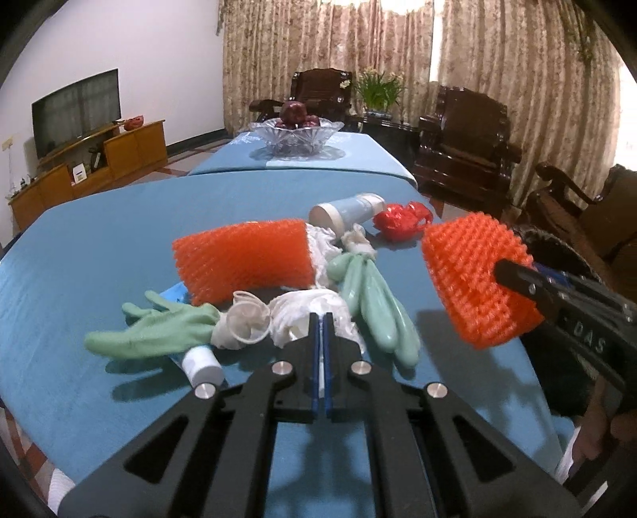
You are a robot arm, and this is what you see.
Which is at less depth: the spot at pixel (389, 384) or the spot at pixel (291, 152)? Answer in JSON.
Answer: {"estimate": "spot at pixel (389, 384)"}
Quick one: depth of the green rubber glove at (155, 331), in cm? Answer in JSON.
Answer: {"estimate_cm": 15.0}
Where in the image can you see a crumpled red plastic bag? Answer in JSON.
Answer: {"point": [402, 219]}
